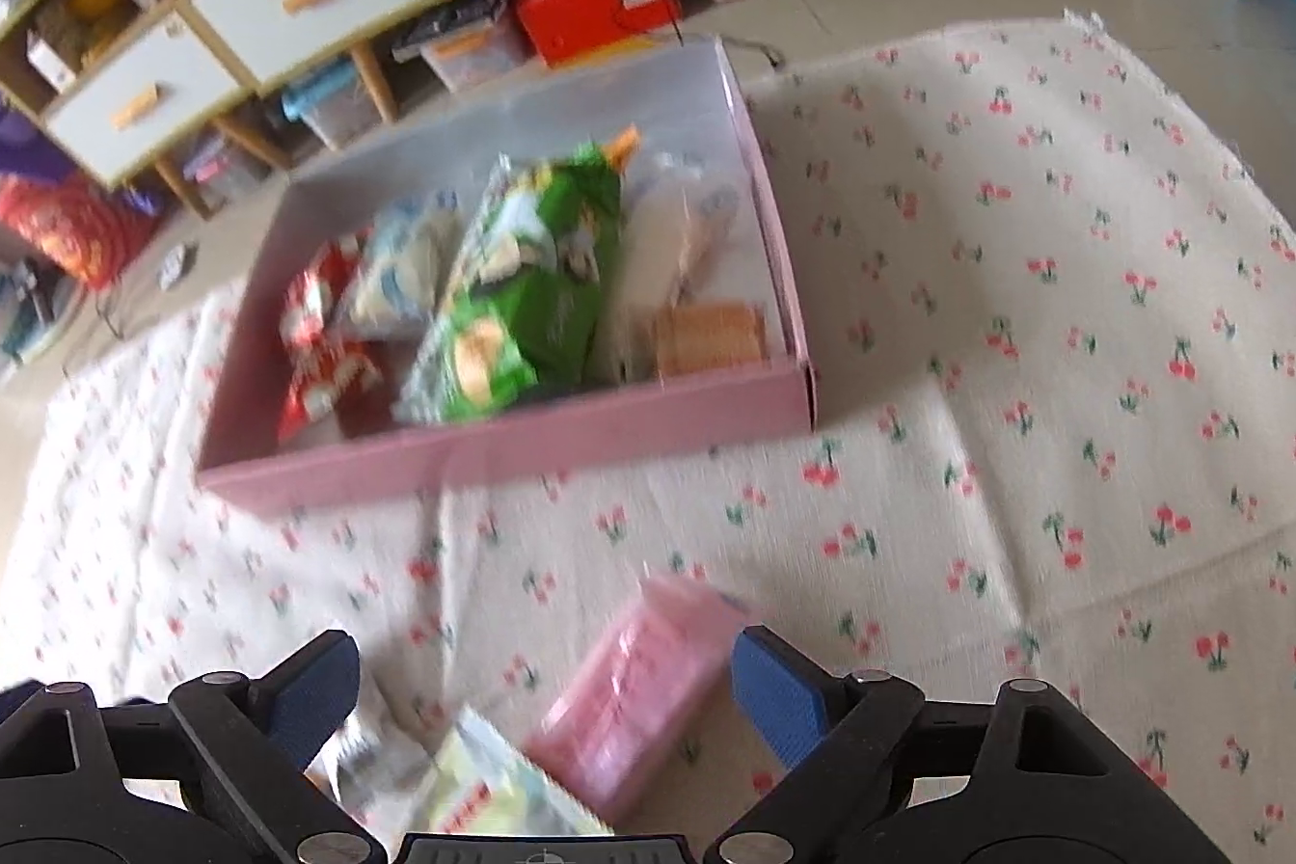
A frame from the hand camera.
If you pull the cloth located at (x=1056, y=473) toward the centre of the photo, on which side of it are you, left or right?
Left
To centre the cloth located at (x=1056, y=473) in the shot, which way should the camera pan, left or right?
Right
